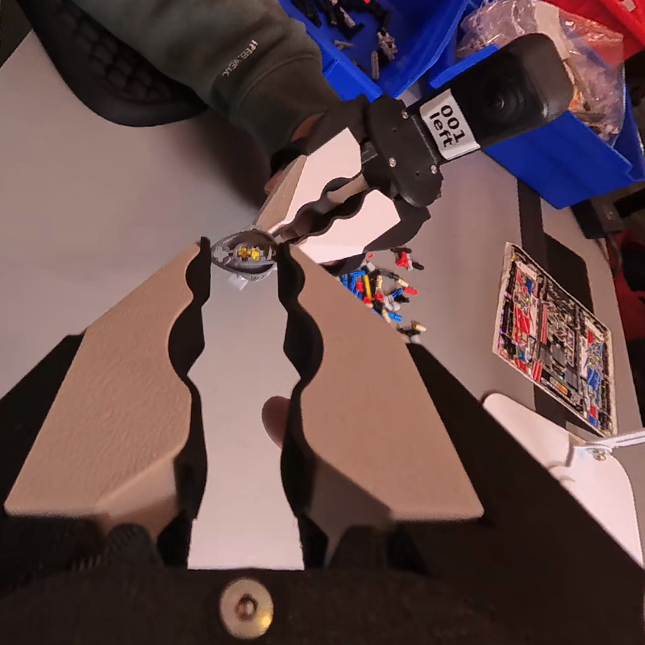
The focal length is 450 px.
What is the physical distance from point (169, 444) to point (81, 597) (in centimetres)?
2.4

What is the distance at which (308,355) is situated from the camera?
4.09 inches

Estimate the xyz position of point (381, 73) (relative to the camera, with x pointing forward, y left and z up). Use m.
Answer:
(0.540, -0.065, 0.301)

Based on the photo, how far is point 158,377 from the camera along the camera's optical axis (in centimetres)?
8.2

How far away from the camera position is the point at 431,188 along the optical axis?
29.8 cm

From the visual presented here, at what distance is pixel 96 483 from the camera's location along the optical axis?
0.207ft

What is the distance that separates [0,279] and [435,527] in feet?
0.889

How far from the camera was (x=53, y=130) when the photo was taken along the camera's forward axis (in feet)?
0.920

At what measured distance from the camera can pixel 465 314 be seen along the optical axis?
1.616ft

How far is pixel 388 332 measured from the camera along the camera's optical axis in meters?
0.101

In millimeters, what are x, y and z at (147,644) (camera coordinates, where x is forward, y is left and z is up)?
(47, 19, -33)

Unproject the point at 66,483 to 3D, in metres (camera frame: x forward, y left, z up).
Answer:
(0.062, 0.038, -0.023)

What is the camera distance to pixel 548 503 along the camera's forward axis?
7.2 centimetres

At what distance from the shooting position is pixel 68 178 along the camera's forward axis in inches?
10.95
